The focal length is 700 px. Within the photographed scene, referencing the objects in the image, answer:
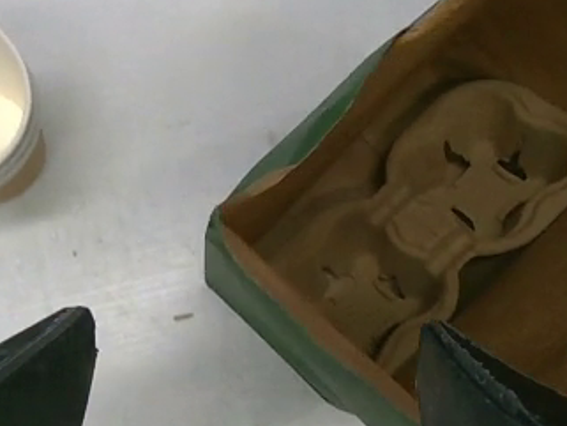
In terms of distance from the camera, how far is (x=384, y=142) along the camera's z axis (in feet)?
1.476

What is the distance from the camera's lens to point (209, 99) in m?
0.456

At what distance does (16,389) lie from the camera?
0.106m

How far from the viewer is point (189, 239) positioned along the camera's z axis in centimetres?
43.9

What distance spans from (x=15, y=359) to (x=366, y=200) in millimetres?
331

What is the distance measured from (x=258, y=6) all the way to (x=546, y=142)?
0.206m

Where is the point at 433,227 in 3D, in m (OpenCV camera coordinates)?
(0.088, 0.009, 0.409)

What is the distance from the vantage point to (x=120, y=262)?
0.430 m

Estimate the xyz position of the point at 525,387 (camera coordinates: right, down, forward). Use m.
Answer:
(0.035, 0.026, 0.100)

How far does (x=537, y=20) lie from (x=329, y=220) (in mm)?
161

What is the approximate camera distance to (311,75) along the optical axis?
0.470 m

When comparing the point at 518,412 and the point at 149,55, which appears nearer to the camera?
the point at 518,412

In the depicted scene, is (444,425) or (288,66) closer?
(444,425)

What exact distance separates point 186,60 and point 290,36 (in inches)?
2.84

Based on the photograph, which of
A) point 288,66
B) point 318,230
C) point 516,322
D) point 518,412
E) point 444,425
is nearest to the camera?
point 518,412

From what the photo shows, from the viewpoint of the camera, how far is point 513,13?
0.387 metres

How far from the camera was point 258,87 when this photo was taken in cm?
46.2

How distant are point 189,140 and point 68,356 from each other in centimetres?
32.7

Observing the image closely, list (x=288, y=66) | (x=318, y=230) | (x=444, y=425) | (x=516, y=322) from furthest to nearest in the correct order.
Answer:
(x=288, y=66) → (x=318, y=230) → (x=516, y=322) → (x=444, y=425)

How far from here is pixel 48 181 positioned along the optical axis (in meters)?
0.431

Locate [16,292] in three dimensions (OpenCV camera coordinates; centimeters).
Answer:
(-16.2, 4.8, 41.7)

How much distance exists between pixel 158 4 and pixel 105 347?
22.4cm

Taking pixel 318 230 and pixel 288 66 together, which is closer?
pixel 318 230
